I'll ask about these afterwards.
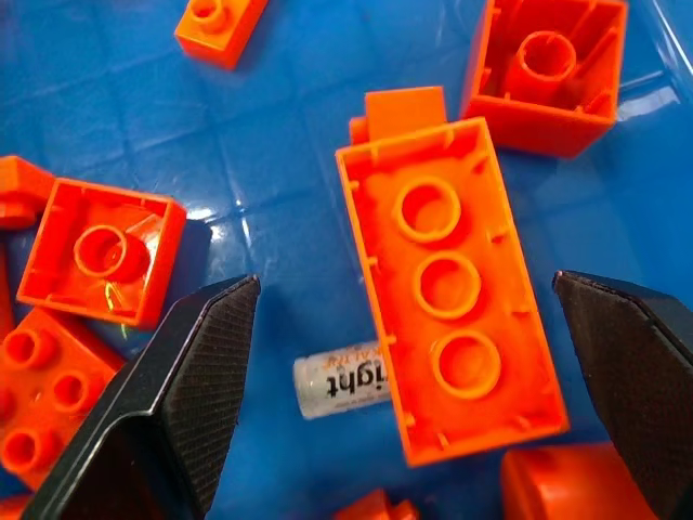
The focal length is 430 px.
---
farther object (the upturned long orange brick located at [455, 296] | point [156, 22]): Point [156, 22].
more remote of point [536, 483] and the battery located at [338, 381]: The battery located at [338, 381].
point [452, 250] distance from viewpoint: 9.6cm.
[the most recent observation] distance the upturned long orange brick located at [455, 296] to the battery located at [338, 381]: 3.5cm.
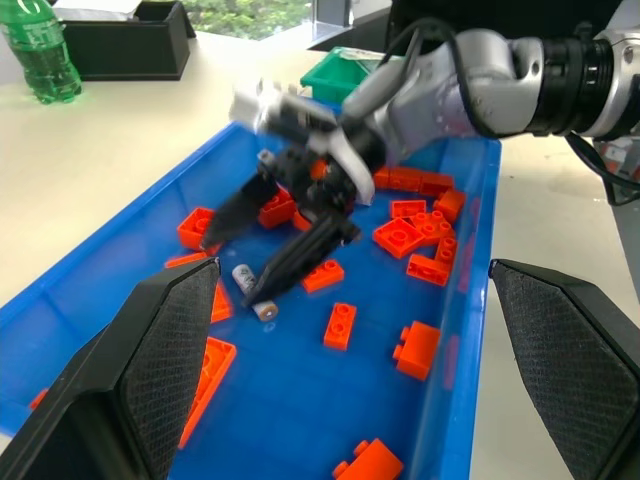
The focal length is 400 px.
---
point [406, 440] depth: 20.8cm.
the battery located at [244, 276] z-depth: 27.4cm.
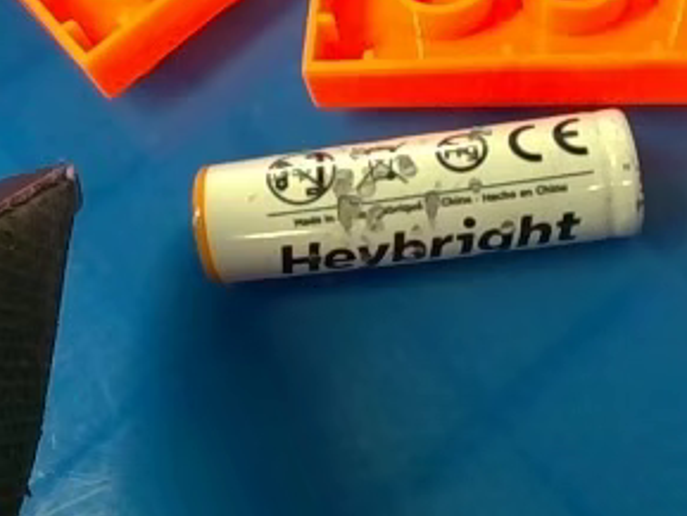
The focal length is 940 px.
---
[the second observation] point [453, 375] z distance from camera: 18.0cm.
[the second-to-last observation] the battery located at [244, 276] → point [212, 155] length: 10.8cm.
